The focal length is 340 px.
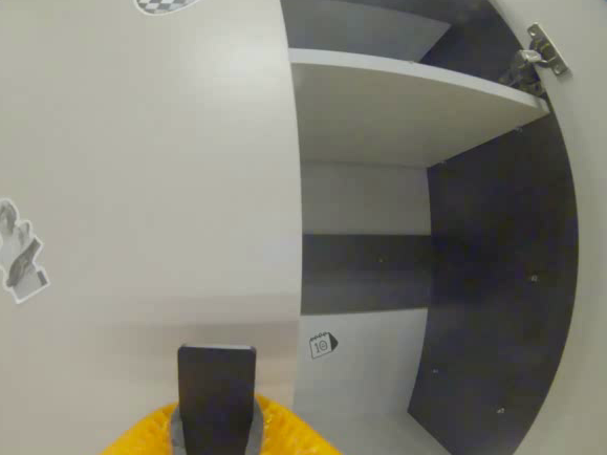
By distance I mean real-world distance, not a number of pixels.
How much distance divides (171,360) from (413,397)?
1.661ft

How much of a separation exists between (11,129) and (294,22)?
1.174 feet

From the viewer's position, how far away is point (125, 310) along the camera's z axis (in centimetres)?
14.6

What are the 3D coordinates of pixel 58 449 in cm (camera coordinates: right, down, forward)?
(-14.5, 16.8, 12.6)

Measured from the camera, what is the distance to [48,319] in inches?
5.38

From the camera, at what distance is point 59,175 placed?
14.4 centimetres

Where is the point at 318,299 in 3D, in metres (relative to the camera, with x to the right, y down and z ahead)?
(0.024, 0.114, 0.468)

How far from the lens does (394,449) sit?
1.276 feet

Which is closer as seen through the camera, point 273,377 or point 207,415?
point 207,415

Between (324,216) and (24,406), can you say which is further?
(324,216)

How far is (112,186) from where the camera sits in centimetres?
15.0

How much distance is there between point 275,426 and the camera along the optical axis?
0.347 feet

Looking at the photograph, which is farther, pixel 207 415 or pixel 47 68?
pixel 47 68

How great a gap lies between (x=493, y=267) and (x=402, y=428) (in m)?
0.33

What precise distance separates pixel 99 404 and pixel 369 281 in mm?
404

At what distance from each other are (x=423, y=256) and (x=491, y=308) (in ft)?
0.54

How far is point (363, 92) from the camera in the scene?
10.31 inches

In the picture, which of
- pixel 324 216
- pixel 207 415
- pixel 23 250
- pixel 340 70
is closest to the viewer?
pixel 207 415

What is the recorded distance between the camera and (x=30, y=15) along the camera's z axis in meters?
0.15

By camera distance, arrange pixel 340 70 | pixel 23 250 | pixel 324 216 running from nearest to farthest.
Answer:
1. pixel 23 250
2. pixel 340 70
3. pixel 324 216

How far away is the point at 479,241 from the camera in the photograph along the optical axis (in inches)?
15.14

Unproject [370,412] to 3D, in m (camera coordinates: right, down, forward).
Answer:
(0.138, 0.347, 0.486)

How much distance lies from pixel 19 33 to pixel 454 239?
54.7cm
